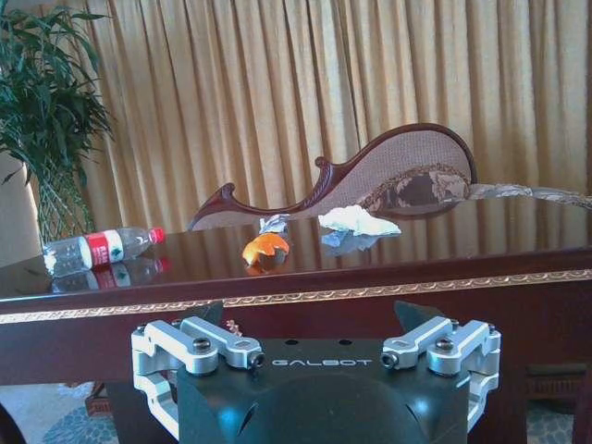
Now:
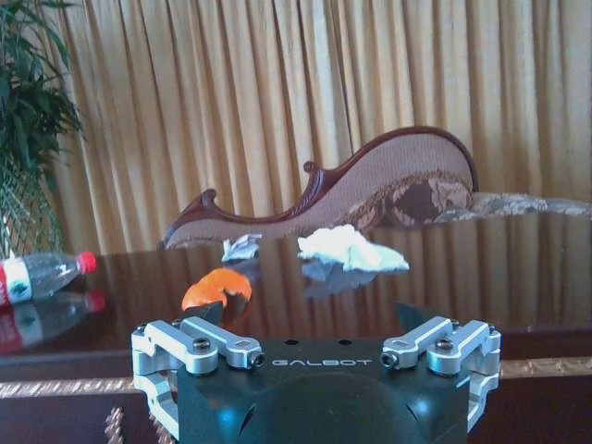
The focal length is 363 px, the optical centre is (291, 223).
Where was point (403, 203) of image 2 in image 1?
[406, 193]
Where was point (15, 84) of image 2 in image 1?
[52, 90]
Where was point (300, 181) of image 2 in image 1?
[311, 176]
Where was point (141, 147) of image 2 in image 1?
[163, 145]
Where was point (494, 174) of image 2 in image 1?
[494, 167]
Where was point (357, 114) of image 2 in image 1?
[364, 112]
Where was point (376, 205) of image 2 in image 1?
[382, 196]
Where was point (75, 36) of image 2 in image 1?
[101, 44]
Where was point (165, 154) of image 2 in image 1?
[184, 152]
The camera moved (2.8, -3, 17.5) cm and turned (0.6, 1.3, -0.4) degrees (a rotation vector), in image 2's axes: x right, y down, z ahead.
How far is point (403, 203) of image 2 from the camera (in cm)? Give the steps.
In image 1: (406, 193)
Lens distortion: small
Without the rotation = (406, 193) rotated by (-0.6, -1.3, 0.4) degrees = (397, 198)
Parallax in x = 397 − 403 = -6 px, too small to triangulate
Estimated depth ≈ 155.2 cm
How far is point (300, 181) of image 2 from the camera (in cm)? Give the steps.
In image 1: (311, 176)
Lens distortion: small
Without the rotation = (311, 176) rotated by (-0.6, -1.3, 0.4) degrees = (303, 180)
Parallax in x = 303 − 300 = 3 px, too small to triangulate
Estimated depth ≈ 242.0 cm
